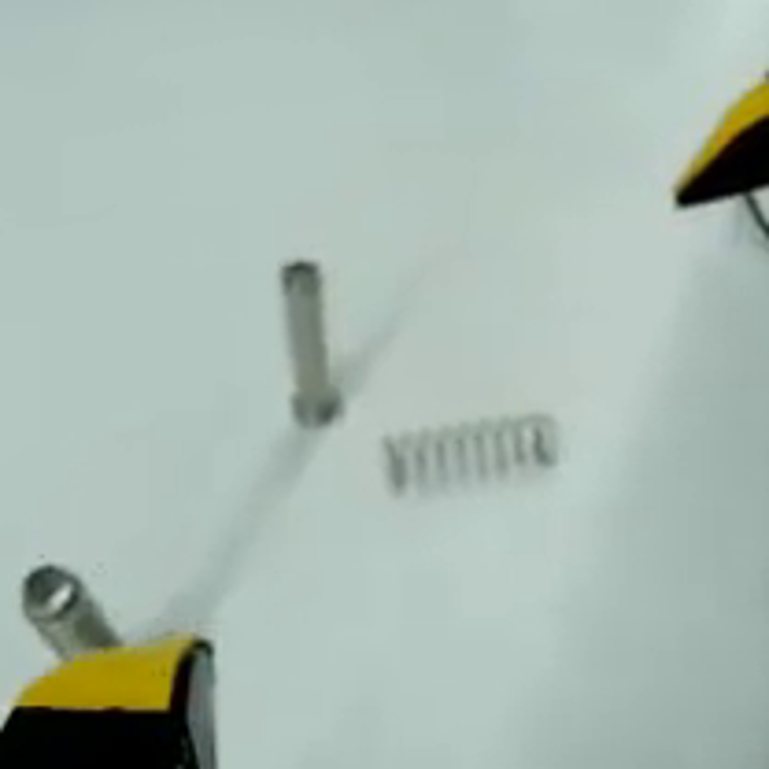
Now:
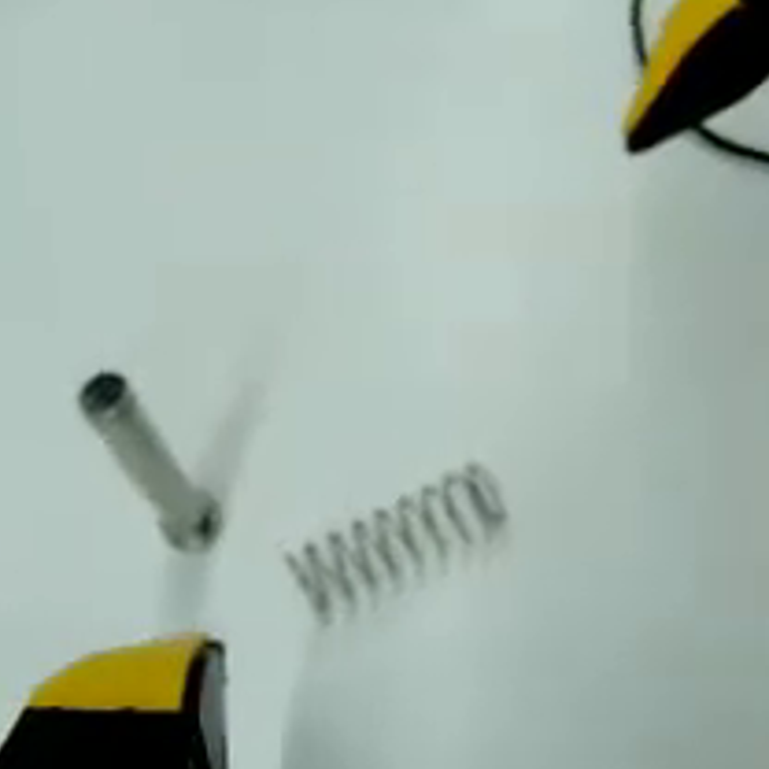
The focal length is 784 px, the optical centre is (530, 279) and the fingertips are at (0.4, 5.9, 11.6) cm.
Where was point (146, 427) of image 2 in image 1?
[319, 311]
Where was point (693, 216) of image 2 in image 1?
[745, 295]
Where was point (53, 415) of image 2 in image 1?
[219, 309]
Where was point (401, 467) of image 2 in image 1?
[489, 401]
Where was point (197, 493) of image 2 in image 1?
[329, 386]
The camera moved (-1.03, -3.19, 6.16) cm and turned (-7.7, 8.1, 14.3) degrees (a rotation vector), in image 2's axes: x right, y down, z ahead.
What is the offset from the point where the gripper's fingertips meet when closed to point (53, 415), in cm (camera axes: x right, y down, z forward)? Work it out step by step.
Match in image 1: (219, 309)
Lens distortion: too large to triangulate
Estimated depth ≈ 19.6 cm
Right of the camera ≈ -13.9 cm
Down from the camera ≈ 4.0 cm
From the fingertips = (right, down, depth) - fingertips = (-13.9, 4.0, 19.6) - (0.4, 5.9, 11.6) = (-14.3, -1.9, 8.0) cm
Is that point where the fingertips would close? no
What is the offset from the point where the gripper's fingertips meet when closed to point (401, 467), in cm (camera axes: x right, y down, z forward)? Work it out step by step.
Match in image 1: (489, 401)
Lens distortion: small
Corrected for the turn = (489, 401) rotated by (7.7, -8.1, -14.3) degrees = (397, 317)
Parallax in y = 317 - 467 = -150 px
Pixels from centre = 317 - 279 = 38 px
Depth = (focal length × move down - pixels from centre × move ahead) / parallax = (784 × (-3.19) - 38 × 6.16) / (-150) = (-2500.96 - 234.08) / (-150) = -2735.04 / (-150) = 18.2 cm
Right of the camera ≈ -3.1 cm
Down from the camera ≈ 4.5 cm
From the fingertips = (right, down, depth) - fingertips = (-3.1, 4.5, 18.2) - (0.4, 5.9, 11.6) = (-3.5, -1.4, 6.6) cm
Is that point where the fingertips would close? no
